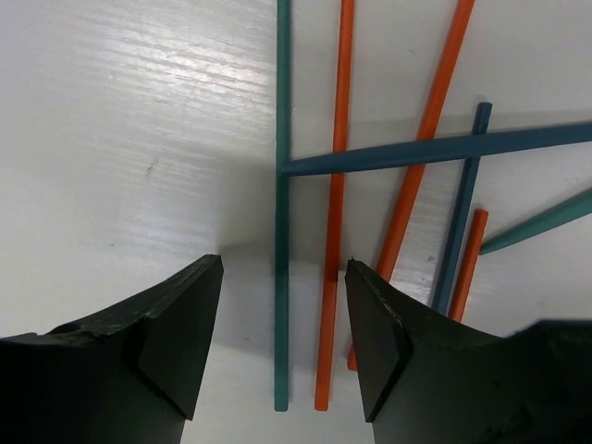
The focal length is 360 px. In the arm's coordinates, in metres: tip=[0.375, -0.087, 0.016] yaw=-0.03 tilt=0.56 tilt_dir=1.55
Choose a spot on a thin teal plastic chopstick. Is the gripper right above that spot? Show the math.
Thin teal plastic chopstick: at (576, 207)
Spot straight below the gripper: (281, 261)
Offset right in the picture ≈ 0.115 m
Offset up in the picture ≈ 0.026 m
Picture right, in the arm's axes = (cos(yaw), sin(yaw)) = (cos(-0.03), sin(-0.03)) = (1.000, -0.030)
Picture up, in the arm's axes = (-sin(yaw), cos(yaw)) = (0.030, 1.000)
Move = offset right * picture right + offset up * picture up = 0.115 * (1.000, -0.030) + 0.026 * (0.030, 1.000) = (0.116, 0.023) m
Goal = tip + move = (0.375, -0.087) + (0.116, 0.023) = (0.491, -0.064) m
Distance to move = sqrt(0.116^2 + 0.023^2) = 0.118 m
Lined up (within 0.02 m)? 0.118 >= 0.02, so no
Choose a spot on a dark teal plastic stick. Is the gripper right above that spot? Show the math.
Dark teal plastic stick: at (449, 263)
Spot straight below the gripper: (281, 261)
Offset right in the picture ≈ 0.069 m
Offset up in the picture ≈ 0.002 m
Picture right, in the arm's axes = (cos(yaw), sin(yaw)) = (cos(-0.03), sin(-0.03)) = (1.000, -0.030)
Picture up, in the arm's axes = (-sin(yaw), cos(yaw)) = (0.030, 1.000)
Move = offset right * picture right + offset up * picture up = 0.069 * (1.000, -0.030) + 0.002 * (0.030, 1.000) = (0.069, 0.000) m
Goal = tip + move = (0.375, -0.087) + (0.069, 0.000) = (0.444, -0.087) m
Distance to move = sqrt(0.069^2 + 0.000^2) = 0.069 m
Lined up (within 0.02 m)? 0.069 >= 0.02, so no
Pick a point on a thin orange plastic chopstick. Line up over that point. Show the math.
Thin orange plastic chopstick: at (410, 189)
Spot straight below the gripper: (281, 261)
Offset right in the picture ≈ 0.050 m
Offset up in the picture ≈ 0.033 m
Picture right, in the arm's axes = (cos(yaw), sin(yaw)) = (cos(-0.03), sin(-0.03)) = (1.000, -0.030)
Picture up, in the arm's axes = (-sin(yaw), cos(yaw)) = (0.030, 1.000)
Move = offset right * picture right + offset up * picture up = 0.050 * (1.000, -0.030) + 0.033 * (0.030, 1.000) = (0.051, 0.032) m
Goal = tip + move = (0.375, -0.087) + (0.051, 0.032) = (0.426, -0.055) m
Distance to move = sqrt(0.051^2 + 0.032^2) = 0.060 m
Already lined up (within 0.02 m)? 0.060 >= 0.02, so no
